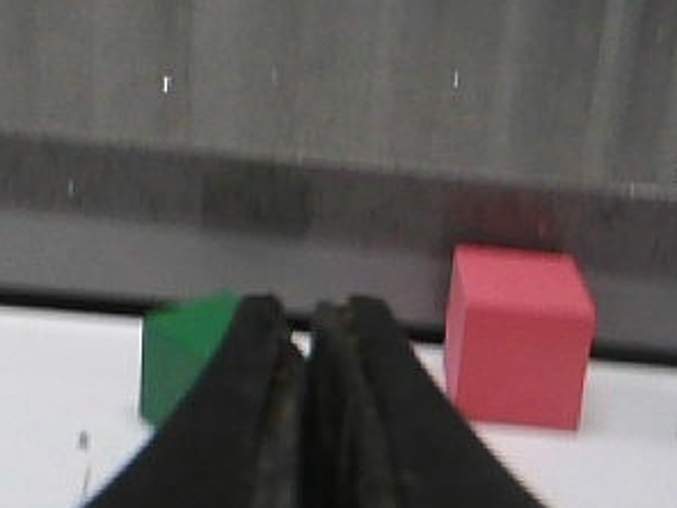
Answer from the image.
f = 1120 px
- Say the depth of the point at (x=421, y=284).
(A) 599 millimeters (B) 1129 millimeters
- (A) 599 millimeters
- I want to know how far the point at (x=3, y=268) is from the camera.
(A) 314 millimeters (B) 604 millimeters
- (B) 604 millimeters
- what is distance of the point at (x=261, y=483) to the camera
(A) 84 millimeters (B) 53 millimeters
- (A) 84 millimeters
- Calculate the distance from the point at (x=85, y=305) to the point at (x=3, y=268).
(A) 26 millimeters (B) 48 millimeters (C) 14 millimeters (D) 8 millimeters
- (B) 48 millimeters
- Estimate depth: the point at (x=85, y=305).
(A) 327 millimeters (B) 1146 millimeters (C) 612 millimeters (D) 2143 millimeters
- (C) 612 millimeters
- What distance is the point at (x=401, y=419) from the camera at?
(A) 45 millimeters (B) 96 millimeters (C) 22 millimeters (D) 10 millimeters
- (B) 96 millimeters
